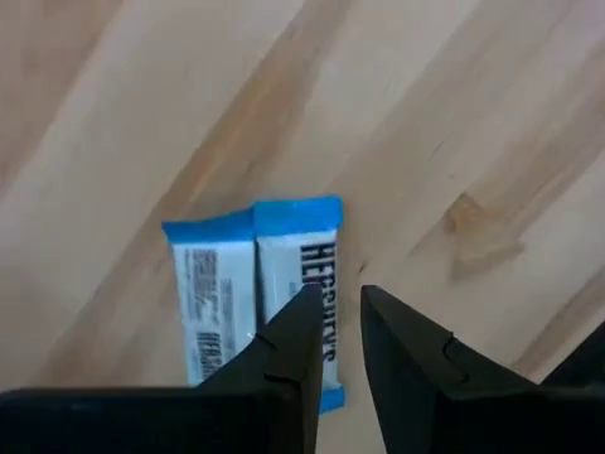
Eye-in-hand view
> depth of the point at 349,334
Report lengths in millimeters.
About 176 mm.
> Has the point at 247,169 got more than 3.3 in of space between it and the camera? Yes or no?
Yes.
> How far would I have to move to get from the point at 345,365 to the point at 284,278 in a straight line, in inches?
About 2.3 in.
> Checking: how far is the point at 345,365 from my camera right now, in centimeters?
About 18.0 cm.
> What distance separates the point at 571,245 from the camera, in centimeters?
About 17.2 cm.
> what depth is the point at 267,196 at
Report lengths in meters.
About 0.154 m.
